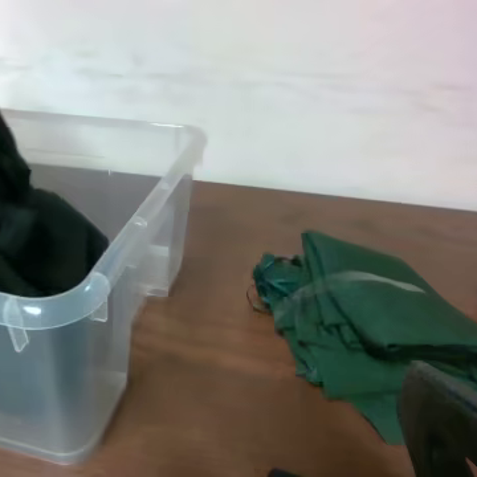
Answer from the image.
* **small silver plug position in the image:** No small silver plug visible
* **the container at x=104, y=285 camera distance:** 189 millimetres
